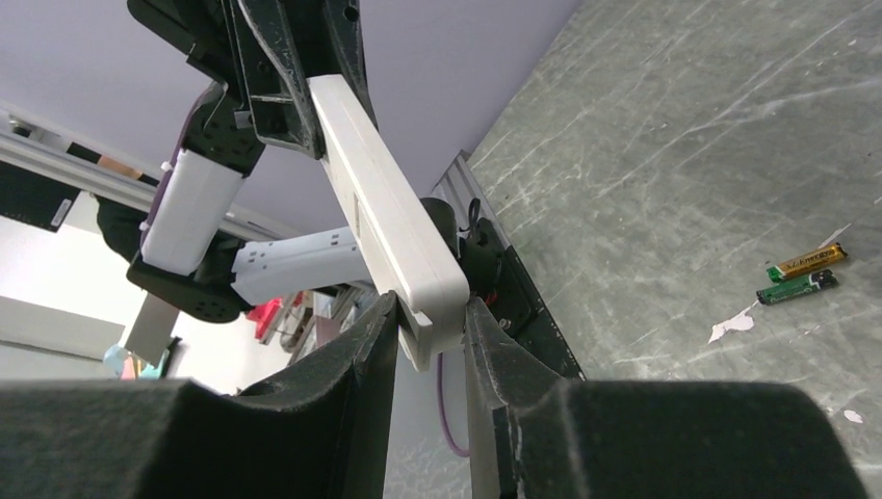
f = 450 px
- the gold battery located at <828, 255> offset from the jaw tips along pointing direction: 9.7 centimetres.
- the white scuff located at <740, 322> lateral displacement relative to the gripper: 21.1 centimetres right.
- jaw tip to the dark battery located at <806, 285> distance: 27.2 centimetres.
- camera range to the white scuff located at <740, 322>: 31.6 centimetres.
- the gold battery located at <828, 255> L-R distance from jaws: 24.4 centimetres right.
